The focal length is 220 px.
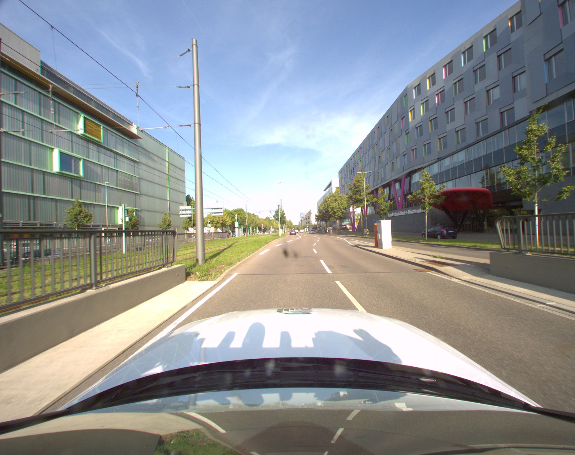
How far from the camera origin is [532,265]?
524cm

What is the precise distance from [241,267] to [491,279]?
25.9 feet

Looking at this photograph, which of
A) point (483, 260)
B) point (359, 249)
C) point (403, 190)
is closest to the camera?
point (483, 260)

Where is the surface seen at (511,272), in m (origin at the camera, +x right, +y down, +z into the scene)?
(5.88, 1.22, 5.76)

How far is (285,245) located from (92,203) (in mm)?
38337

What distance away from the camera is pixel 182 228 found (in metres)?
59.5

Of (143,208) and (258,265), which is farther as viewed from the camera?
(143,208)

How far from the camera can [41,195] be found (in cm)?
2950

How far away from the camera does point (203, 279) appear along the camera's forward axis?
643cm

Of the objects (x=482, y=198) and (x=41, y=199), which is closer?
(x=482, y=198)

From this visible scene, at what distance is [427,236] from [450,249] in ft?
41.4

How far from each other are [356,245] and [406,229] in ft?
106

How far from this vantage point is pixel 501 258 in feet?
19.8

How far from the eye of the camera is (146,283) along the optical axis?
15.4 ft

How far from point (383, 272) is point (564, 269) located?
12.6ft

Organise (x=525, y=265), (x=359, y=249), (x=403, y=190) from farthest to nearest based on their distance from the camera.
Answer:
1. (x=403, y=190)
2. (x=359, y=249)
3. (x=525, y=265)

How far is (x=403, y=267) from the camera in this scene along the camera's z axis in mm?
7993

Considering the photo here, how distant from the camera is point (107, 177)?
40634 millimetres

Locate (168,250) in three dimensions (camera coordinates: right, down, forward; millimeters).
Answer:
(-3394, 649, 5959)

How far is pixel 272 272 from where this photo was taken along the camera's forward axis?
7597 mm

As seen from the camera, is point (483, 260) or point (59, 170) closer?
point (483, 260)

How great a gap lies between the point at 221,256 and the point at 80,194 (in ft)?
128

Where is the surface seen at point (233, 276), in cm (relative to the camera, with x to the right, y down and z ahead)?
(-187, 161, 697)
